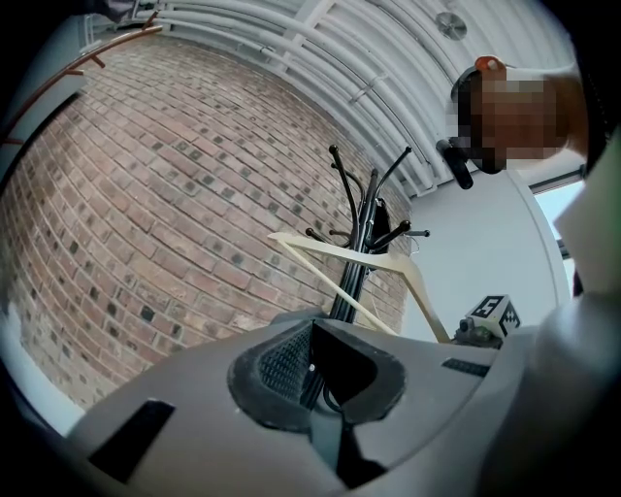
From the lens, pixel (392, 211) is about 44.0 inches away.
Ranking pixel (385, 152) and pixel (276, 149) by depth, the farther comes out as pixel (385, 152).
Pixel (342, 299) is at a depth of 10.9 inches.
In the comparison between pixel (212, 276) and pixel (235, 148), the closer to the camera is pixel (212, 276).
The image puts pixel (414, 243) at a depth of 47.7 inches.
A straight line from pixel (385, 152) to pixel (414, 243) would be 34.1 inches long.
